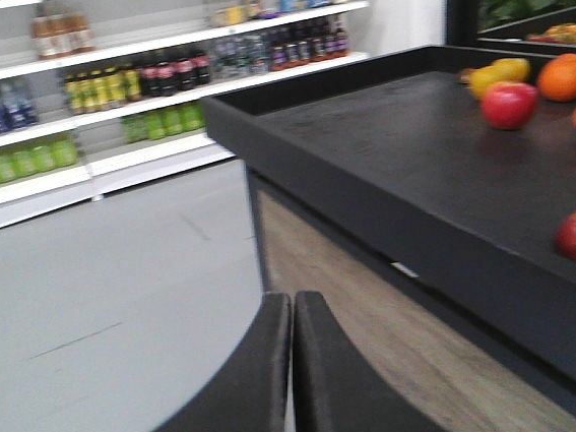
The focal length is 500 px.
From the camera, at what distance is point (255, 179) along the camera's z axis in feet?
3.95

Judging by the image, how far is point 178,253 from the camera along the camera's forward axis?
2072 mm

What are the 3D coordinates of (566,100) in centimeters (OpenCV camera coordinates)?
(58.2, -24.3, 105.7)

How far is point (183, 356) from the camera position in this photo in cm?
151.5

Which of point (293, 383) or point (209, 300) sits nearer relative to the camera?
point (293, 383)

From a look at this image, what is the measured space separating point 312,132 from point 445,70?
1.863ft

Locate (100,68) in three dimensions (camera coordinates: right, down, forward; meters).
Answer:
(-1.025, -0.806, 2.751)

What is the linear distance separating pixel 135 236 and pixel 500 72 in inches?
66.06

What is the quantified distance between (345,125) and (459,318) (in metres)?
0.54

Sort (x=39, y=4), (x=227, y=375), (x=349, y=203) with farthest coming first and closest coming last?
(x=39, y=4) → (x=349, y=203) → (x=227, y=375)

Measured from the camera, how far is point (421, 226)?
1.906ft

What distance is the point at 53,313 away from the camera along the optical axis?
1.81 m

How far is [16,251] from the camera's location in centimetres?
228.2

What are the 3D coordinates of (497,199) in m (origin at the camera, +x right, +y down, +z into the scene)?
(0.296, -0.023, 0.715)

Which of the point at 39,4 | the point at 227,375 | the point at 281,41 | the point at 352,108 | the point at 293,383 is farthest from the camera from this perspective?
the point at 281,41

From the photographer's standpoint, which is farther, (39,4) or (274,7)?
(274,7)

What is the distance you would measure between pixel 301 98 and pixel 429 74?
39.0 cm

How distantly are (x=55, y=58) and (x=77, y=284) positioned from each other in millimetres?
1271

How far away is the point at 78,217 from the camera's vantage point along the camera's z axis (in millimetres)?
2535

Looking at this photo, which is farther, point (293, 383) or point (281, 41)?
point (281, 41)

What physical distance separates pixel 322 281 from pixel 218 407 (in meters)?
0.98

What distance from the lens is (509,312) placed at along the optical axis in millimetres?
499

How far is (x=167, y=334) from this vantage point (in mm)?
1613
